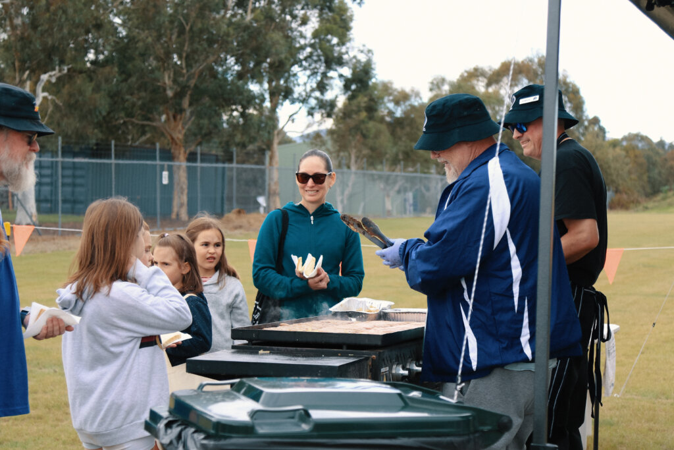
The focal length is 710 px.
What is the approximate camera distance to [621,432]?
18.1 ft

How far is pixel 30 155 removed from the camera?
2957 mm

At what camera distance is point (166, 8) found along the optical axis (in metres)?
28.7

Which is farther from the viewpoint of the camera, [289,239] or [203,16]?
[203,16]

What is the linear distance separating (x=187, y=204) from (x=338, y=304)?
97.1 ft

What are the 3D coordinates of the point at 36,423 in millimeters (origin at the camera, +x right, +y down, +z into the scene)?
(-2334, 1544, 5551)

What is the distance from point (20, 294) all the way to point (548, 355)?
11.7 metres

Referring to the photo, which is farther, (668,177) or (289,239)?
(668,177)

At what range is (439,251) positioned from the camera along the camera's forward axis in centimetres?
244

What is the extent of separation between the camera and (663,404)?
6.34 metres

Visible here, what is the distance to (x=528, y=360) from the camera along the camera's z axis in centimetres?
246

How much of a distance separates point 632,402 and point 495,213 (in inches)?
189

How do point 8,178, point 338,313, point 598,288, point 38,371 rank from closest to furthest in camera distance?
1. point 8,178
2. point 338,313
3. point 38,371
4. point 598,288

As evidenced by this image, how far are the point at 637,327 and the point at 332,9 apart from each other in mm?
29632

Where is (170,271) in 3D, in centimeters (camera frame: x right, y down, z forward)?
(-89, 25, 381)

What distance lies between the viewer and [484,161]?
2588 millimetres

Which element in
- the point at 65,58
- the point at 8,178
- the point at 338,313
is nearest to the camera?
the point at 8,178

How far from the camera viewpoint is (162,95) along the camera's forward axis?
30703 millimetres

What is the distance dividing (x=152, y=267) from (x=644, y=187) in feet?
27.6

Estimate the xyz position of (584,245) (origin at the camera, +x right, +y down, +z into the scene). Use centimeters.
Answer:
(114, 9, 330)

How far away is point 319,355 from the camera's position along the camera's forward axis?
2.64 m

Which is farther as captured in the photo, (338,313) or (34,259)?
(34,259)

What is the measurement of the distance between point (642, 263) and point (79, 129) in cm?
2216
